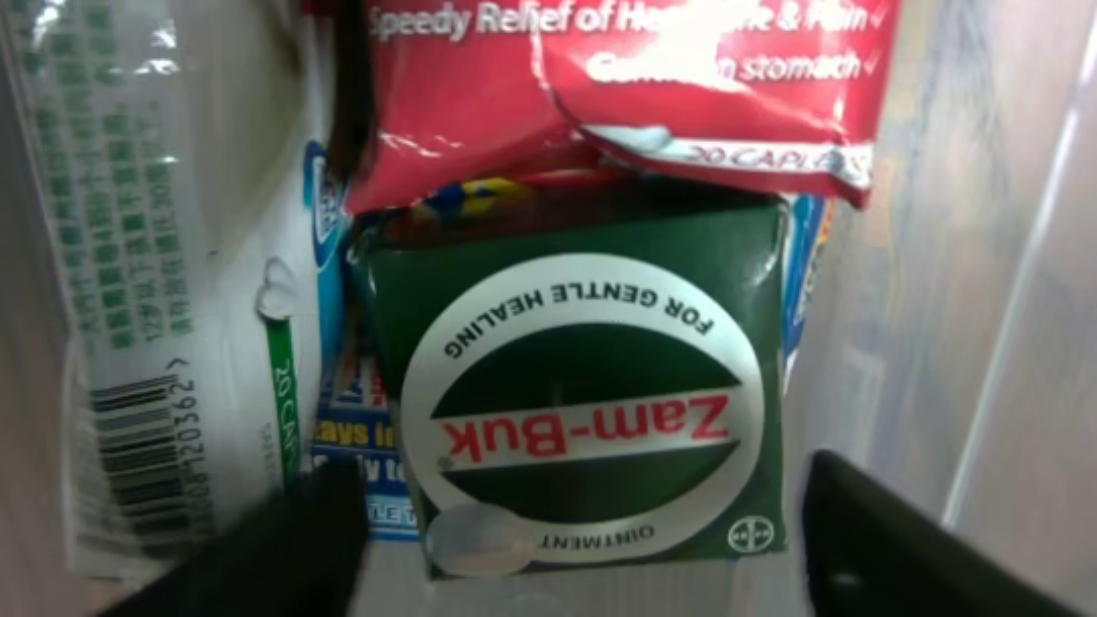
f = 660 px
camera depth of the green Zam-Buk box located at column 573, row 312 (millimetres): 92
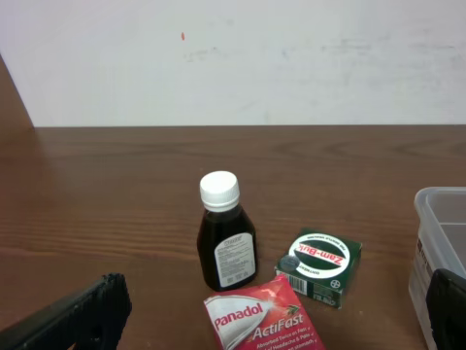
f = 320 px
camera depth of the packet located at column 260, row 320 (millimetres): 227
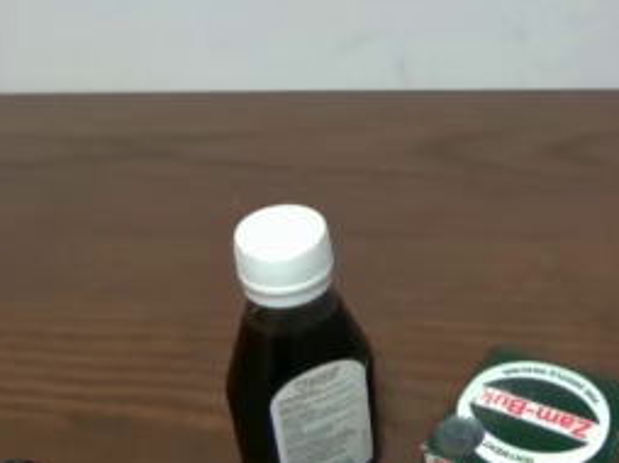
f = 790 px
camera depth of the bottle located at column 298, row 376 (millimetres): 257
